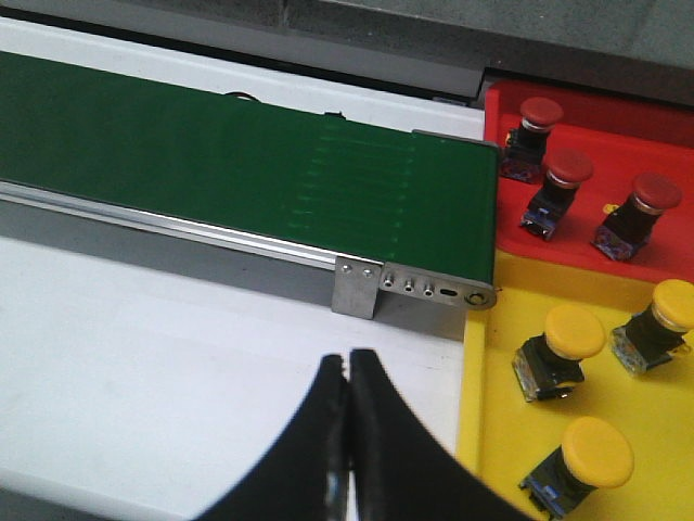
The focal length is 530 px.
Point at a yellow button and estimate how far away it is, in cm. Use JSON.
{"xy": [575, 333], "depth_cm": 33.2}
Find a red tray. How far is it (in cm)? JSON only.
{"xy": [630, 138], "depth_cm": 58.9}
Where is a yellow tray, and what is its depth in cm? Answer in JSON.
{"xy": [506, 434], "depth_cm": 36.7}
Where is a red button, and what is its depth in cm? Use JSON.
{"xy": [654, 189], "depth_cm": 42.0}
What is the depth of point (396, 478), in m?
0.068
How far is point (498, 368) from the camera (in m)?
0.399
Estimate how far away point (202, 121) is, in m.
0.453
